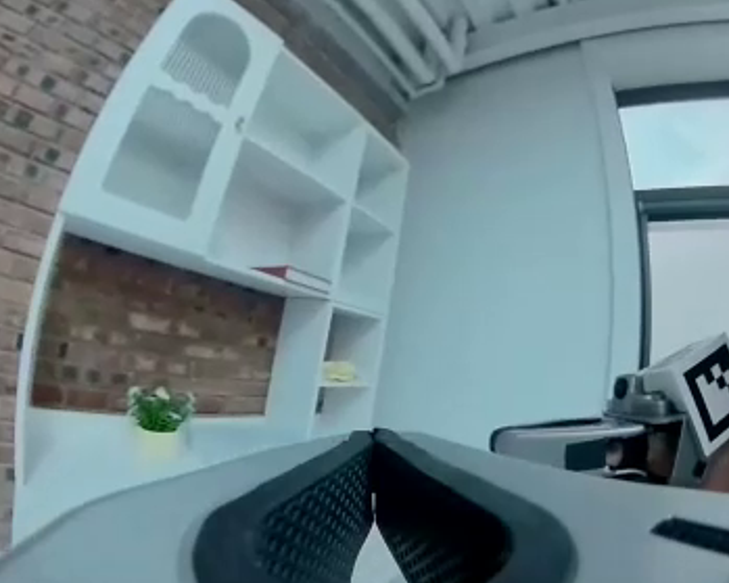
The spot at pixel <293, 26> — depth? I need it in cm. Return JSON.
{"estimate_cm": 112.3}

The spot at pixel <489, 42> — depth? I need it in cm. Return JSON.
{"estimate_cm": 137.5}

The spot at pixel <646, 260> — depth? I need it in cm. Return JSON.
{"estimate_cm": 104.4}

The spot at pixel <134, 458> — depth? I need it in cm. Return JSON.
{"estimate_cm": 62.1}

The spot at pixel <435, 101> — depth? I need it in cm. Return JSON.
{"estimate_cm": 164.2}

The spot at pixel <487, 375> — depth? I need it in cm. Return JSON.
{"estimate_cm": 115.7}

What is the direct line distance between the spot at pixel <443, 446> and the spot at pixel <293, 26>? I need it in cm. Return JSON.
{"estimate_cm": 164.0}

